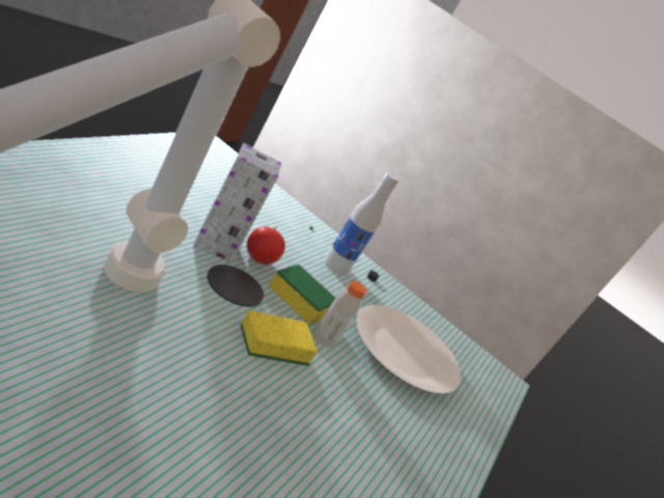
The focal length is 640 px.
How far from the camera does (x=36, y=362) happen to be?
0.754 metres

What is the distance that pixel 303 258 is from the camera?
1300 millimetres

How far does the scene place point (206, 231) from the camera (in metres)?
1.119

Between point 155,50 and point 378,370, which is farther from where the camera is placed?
point 378,370

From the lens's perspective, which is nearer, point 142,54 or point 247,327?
point 142,54

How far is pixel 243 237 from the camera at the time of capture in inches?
44.19

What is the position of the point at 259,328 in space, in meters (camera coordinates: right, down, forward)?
(-0.110, 0.121, 0.974)

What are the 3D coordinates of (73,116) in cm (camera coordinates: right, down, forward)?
(-24.3, -12.4, 60.2)

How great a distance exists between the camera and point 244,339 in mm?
985

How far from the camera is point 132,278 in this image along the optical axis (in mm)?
928

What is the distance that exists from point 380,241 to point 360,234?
1.545ft

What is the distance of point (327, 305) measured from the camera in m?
1.121

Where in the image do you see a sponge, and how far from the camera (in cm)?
[302,293], 111.2 cm

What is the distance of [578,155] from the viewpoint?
4.843ft

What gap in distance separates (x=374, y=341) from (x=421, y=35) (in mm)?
826

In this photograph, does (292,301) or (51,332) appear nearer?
(51,332)

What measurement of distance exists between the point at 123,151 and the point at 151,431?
2.283 ft

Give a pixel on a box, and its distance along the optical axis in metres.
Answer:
[238,202], 1.092 metres

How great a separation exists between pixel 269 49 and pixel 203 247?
17.34 inches

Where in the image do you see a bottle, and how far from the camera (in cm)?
[339, 314], 105.6 cm
